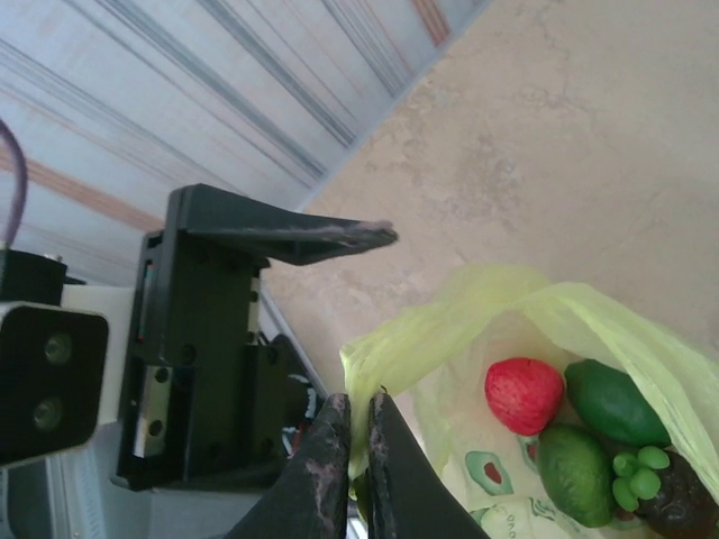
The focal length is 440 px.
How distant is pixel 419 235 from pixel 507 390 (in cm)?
24.9

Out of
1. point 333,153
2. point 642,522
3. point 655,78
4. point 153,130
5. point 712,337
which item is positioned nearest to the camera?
point 642,522

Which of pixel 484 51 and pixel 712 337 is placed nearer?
pixel 712 337

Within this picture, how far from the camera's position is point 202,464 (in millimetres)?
166

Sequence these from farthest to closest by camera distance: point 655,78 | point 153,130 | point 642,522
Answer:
point 153,130
point 655,78
point 642,522

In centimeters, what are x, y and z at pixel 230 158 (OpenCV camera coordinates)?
(-19.1, -16.3, 66.9)

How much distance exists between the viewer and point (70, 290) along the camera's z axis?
147 mm

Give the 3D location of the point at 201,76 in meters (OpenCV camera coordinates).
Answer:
(-0.202, -0.247, 0.572)

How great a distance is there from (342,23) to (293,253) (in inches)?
22.04

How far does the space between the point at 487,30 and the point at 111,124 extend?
52.2cm

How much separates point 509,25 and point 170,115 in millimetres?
476

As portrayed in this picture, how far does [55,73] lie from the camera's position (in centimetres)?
49.2

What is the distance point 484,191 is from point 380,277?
170 mm

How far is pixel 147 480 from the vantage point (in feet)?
0.504

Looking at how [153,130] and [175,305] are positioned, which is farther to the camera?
[153,130]

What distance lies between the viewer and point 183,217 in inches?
6.40

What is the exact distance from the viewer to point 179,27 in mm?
523

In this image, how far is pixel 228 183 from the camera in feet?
2.273

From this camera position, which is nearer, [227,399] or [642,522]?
[227,399]

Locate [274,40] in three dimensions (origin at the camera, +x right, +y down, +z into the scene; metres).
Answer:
(-0.110, -0.303, 0.590)

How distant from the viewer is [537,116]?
0.535 meters

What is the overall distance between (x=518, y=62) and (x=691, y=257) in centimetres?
32.8

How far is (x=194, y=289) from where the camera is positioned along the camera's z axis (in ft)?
0.544
